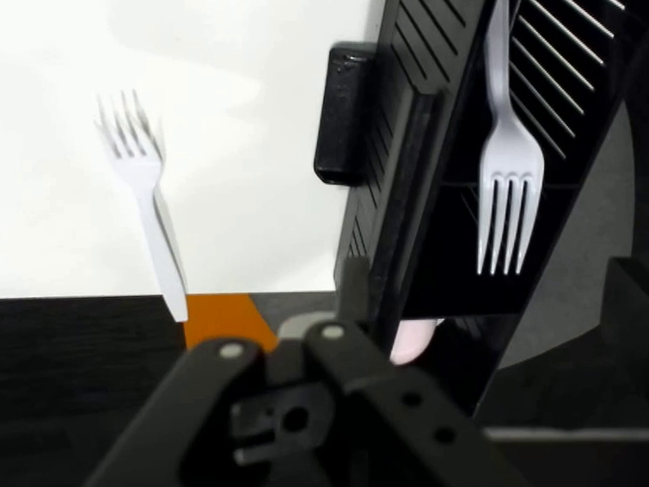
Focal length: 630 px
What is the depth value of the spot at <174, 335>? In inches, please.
The depth is 55.4 inches.

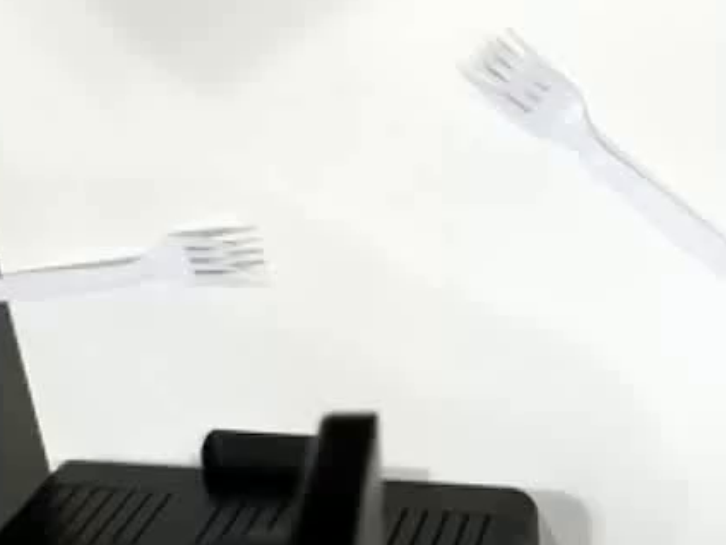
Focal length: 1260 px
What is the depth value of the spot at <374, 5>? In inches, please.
The depth is 20.7 inches.

